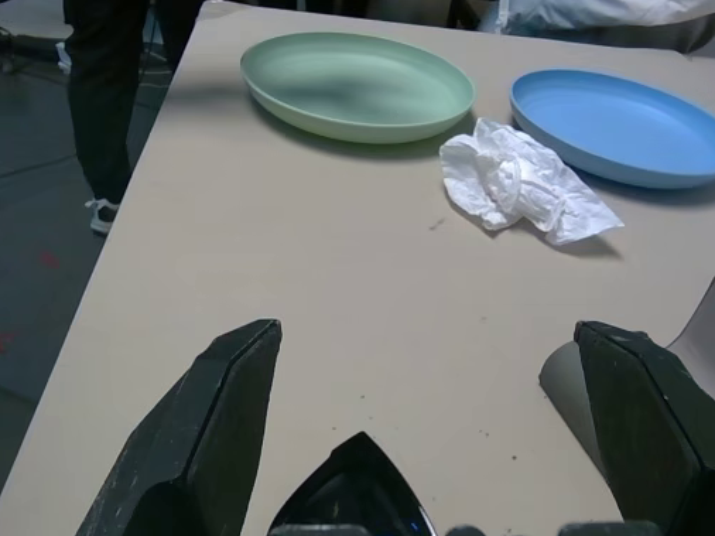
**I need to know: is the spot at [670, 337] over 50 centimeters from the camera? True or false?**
False.

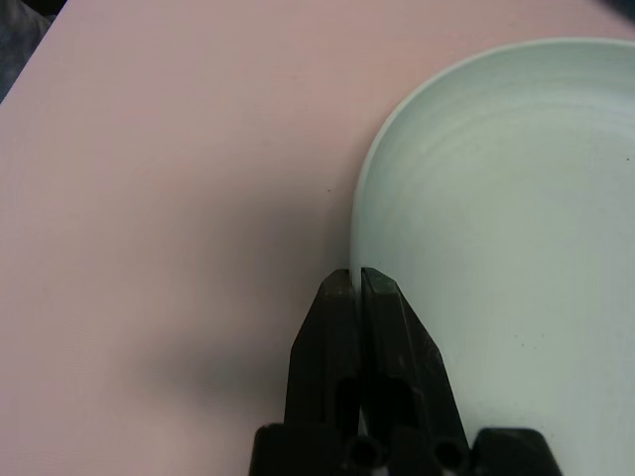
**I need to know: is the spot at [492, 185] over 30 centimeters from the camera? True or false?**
False.

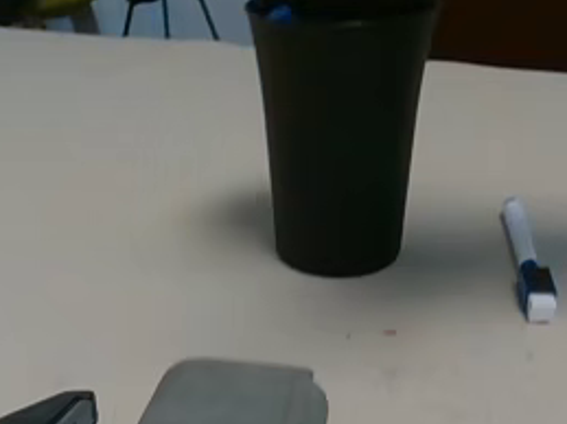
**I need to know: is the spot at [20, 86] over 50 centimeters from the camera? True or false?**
True.

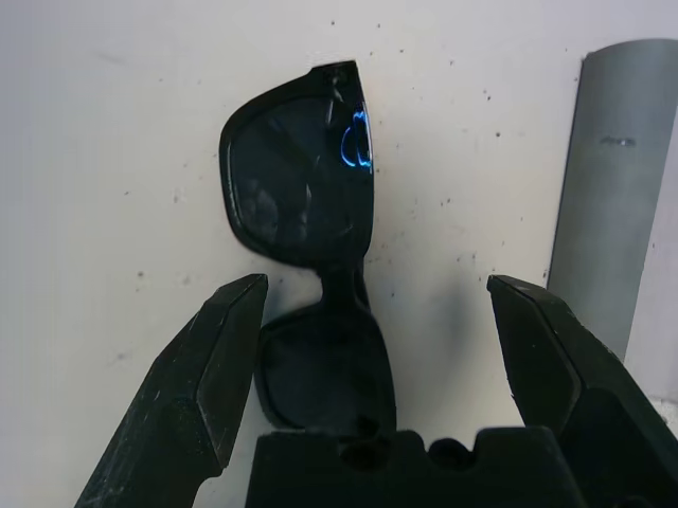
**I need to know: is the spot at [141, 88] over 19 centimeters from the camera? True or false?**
False.

